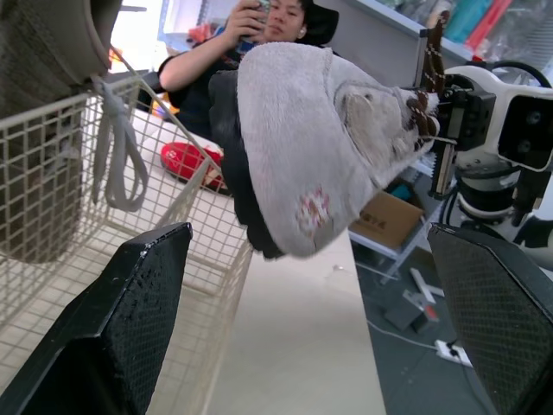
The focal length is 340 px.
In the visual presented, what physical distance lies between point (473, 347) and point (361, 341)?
334 mm

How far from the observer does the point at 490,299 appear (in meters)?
0.072

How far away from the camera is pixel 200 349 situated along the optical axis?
29.1 centimetres

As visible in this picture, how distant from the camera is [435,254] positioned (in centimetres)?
9.9

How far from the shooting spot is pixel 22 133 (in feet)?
0.531

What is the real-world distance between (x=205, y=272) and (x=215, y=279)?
13mm

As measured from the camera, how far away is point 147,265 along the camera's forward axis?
71mm

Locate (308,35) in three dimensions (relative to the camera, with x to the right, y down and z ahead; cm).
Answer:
(10.4, -64.6, 129.1)

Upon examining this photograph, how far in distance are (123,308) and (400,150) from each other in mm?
150

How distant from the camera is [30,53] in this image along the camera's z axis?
157 millimetres

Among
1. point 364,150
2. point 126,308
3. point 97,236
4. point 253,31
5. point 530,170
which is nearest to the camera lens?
point 126,308

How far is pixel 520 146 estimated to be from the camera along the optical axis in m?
0.207

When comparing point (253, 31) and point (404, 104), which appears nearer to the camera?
point (404, 104)

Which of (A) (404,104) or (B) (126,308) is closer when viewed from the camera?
(B) (126,308)

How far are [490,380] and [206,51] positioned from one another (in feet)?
3.640

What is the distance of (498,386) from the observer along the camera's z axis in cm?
6.8

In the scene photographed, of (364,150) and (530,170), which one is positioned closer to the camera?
(364,150)

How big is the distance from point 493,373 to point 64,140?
22.6 centimetres

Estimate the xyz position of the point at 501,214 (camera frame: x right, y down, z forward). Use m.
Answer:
(0.228, 0.010, 0.353)

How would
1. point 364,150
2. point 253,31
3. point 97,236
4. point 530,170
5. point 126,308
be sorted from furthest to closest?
point 253,31 > point 97,236 > point 530,170 > point 364,150 > point 126,308

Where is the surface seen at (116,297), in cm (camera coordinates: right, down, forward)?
(-2.9, 1.6, 6.0)

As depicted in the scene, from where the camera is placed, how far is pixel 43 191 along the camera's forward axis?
0.206m

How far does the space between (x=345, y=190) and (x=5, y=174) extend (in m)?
0.167
